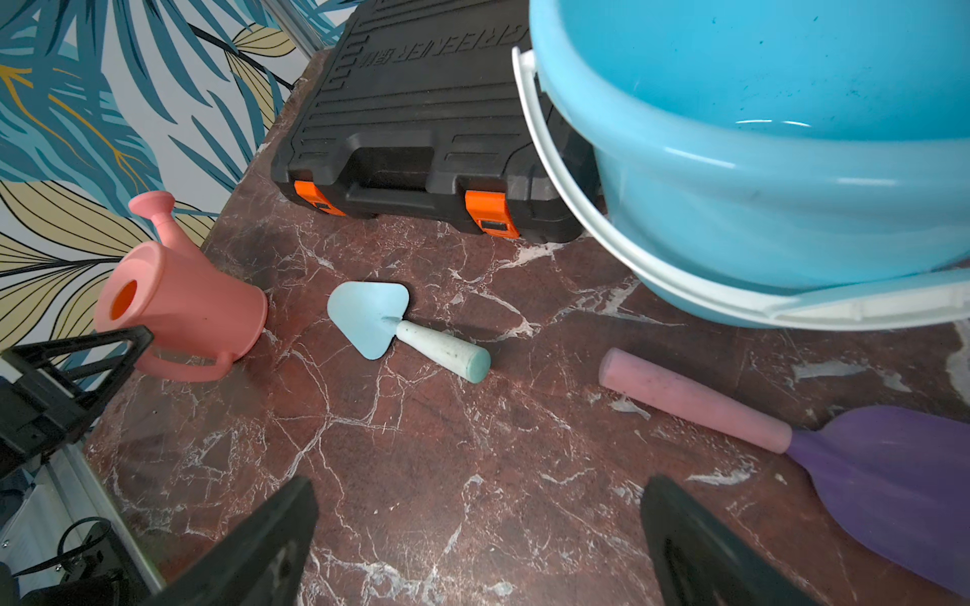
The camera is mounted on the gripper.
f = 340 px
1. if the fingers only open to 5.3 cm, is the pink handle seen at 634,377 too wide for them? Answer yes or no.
No
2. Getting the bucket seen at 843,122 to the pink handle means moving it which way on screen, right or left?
Left
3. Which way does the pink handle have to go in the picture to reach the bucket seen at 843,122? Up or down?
Up
